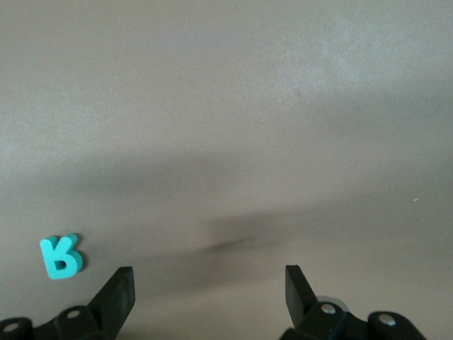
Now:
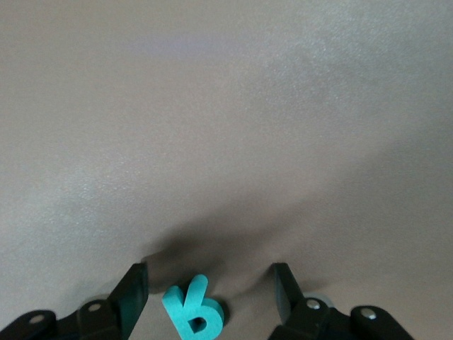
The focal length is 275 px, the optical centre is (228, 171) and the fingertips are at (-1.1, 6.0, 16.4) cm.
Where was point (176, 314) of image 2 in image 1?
[47, 254]
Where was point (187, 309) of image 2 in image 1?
[56, 253]
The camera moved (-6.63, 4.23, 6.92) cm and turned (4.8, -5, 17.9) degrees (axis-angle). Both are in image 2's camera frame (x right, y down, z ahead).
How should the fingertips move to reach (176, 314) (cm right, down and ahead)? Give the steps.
Match in image 1: (47, 254)
Lens distortion: small
With the camera's turn undone = (47, 254) rotated by (-4.8, 5, -17.9) degrees = (110, 323)
Shift in x = 110 - 176 = -66 px
Pixels from centre = 110 - 228 = -118 px
Depth = (focal length × move right - pixels from centre × move ahead) / shift = (275 × (-6.63) - (-118) × 6.92) / (-66) = (-1823.25 - (-816.56)) / (-66) = -1006.69 / (-66) = 15.3 cm
Right of the camera = (x - centre x) × depth / focal length = (176 - 228) × 15.3 / 275 = -2.9 cm
Down from the camera = (y - centre y) × depth / focal length = (314 - 171) × 15.3 / 275 = 8.0 cm
Offset = (right, down, depth) - fingertips = (-2.9, 8.0, 15.3) - (-1.1, 6.0, 16.4) = (-1.8, 2.0, -1.1) cm
Between the fingers? no
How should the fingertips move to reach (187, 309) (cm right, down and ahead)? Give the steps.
Match in image 1: (56, 253)
Lens distortion: small
With the camera's turn undone = (56, 253) rotated by (-4.8, 5, -17.9) degrees = (118, 320)
Shift in x = 118 - 187 = -69 px
Pixels from centre = 118 - 228 = -110 px
Depth = (focal length × move right - pixels from centre × move ahead) / shift = (275 × (-6.63) - (-110) × 6.92) / (-69) = (-1823.25 - (-761.2)) / (-69) = -1062.05 / (-69) = 15.4 cm
Right of the camera = (x - centre x) × depth / focal length = (187 - 228) × 15.4 / 275 = -2.3 cm
Down from the camera = (y - centre y) × depth / focal length = (309 - 171) × 15.4 / 275 = 7.7 cm
Offset = (right, down, depth) - fingertips = (-2.3, 7.7, 15.4) - (-1.1, 6.0, 16.4) = (-1.2, 1.7, -1.0) cm
Between the fingers? maybe
